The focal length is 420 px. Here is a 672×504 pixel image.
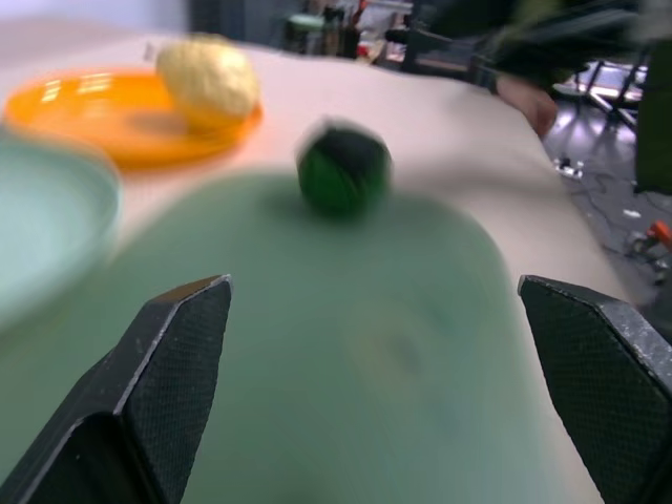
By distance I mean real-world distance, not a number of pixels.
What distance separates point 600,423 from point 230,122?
1.081 ft

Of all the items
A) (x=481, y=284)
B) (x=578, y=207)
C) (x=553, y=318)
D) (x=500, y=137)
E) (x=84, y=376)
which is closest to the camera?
(x=84, y=376)

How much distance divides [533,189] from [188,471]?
359mm

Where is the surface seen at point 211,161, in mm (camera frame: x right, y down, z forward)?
(-97, -72, 323)

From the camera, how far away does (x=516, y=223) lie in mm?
303

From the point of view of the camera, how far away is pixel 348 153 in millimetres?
242

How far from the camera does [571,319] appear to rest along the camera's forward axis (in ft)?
0.26

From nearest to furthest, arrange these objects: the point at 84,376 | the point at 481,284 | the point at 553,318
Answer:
1. the point at 84,376
2. the point at 553,318
3. the point at 481,284

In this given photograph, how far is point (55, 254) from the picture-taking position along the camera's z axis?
0.21 meters

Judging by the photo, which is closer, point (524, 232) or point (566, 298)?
point (566, 298)

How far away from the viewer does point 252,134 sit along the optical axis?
378 mm

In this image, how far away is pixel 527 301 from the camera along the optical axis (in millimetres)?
99

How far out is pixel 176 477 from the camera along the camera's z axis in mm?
67

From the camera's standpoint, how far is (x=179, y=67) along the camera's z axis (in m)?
0.32

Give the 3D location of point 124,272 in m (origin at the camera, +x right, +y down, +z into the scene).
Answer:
(-0.106, 0.010, 0.205)

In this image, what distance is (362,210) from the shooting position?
0.26m

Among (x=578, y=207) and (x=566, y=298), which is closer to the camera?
(x=566, y=298)

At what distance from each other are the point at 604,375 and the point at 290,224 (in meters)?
0.21

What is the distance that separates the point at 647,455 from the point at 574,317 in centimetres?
2.5

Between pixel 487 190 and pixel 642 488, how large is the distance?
30.2 cm

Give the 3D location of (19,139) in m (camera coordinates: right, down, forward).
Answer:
(-0.201, -0.073, 0.259)

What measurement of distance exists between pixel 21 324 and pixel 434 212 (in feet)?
0.80

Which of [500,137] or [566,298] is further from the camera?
[500,137]
